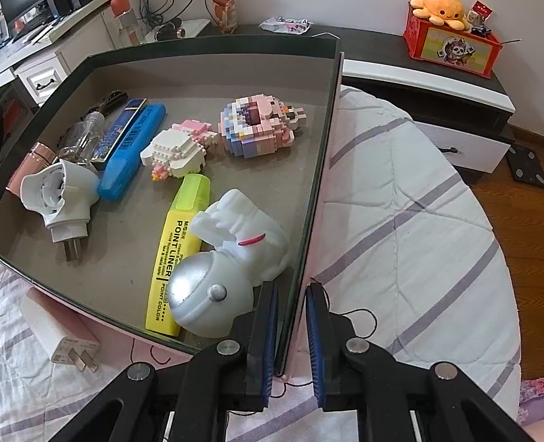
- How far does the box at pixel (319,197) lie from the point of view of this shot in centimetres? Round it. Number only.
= 13
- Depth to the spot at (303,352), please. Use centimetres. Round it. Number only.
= 14
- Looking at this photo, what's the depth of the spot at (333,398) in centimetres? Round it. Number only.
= 6
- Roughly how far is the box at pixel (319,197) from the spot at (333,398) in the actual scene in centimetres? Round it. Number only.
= 9
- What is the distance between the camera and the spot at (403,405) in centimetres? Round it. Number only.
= 5
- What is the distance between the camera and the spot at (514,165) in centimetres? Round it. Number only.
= 100
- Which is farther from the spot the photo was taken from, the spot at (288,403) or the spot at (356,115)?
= spot at (356,115)
